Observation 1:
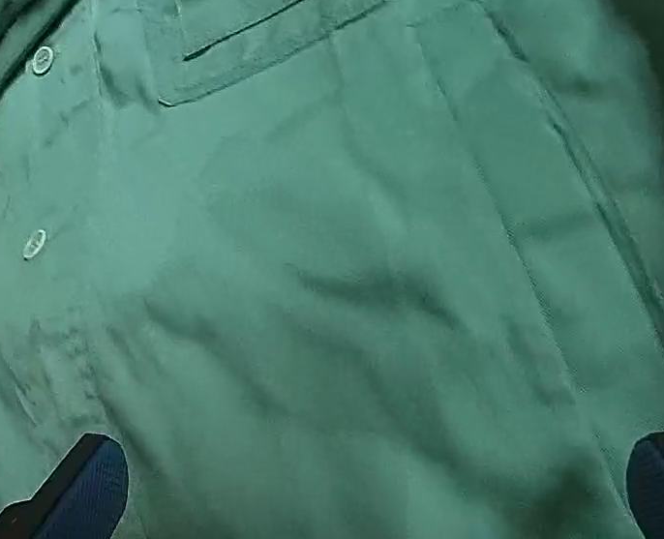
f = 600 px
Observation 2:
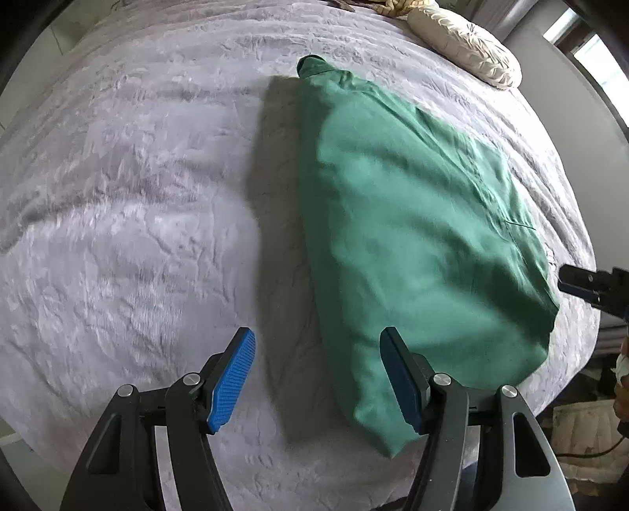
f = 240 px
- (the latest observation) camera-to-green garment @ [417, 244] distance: 15.5 cm
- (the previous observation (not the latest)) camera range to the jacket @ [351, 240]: 15.7 cm
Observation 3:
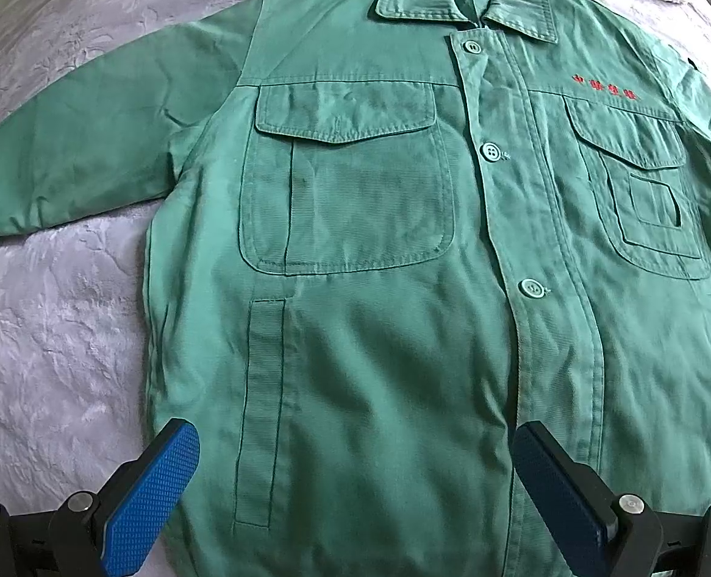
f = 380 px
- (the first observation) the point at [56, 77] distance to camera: 27.0 cm
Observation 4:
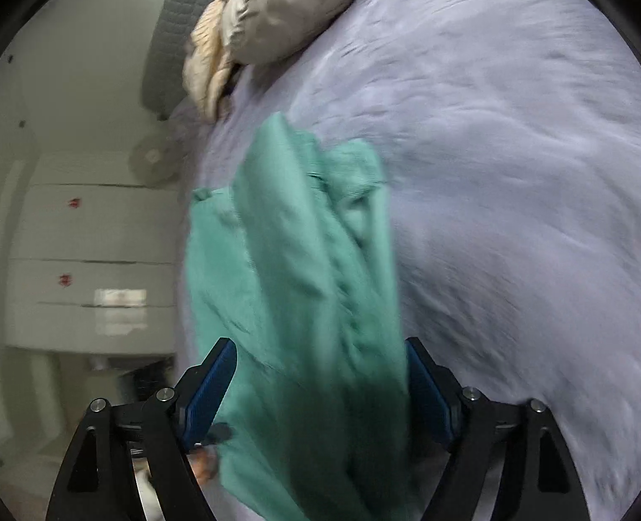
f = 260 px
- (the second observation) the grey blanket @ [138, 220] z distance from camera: 17.1 cm
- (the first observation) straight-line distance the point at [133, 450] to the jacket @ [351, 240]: 11.1 cm
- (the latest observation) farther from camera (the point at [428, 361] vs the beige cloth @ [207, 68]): the beige cloth @ [207, 68]
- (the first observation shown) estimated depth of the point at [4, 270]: 26.8 cm
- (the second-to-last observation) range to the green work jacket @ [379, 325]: 20.4 cm
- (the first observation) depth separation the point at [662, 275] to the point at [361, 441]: 3.0 cm
